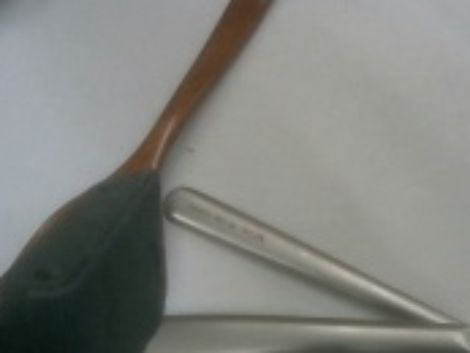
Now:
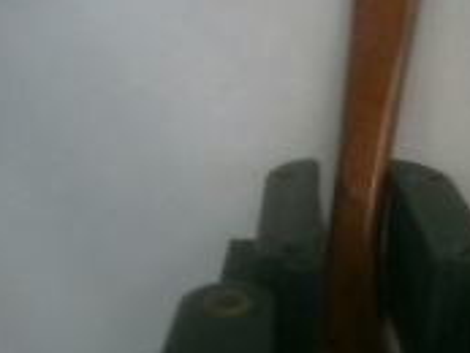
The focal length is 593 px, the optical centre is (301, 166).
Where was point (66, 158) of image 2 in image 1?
out of view
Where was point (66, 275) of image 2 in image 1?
out of view
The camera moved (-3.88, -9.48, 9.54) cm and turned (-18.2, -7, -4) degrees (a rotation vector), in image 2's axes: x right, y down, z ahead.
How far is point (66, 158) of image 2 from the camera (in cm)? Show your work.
Match in image 1: out of view, so can't triangulate
Depth by eye ≈ 12.1 cm
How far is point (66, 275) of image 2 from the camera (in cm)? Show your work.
Match in image 1: out of view, so can't triangulate
Depth by eye ≈ 11.7 cm
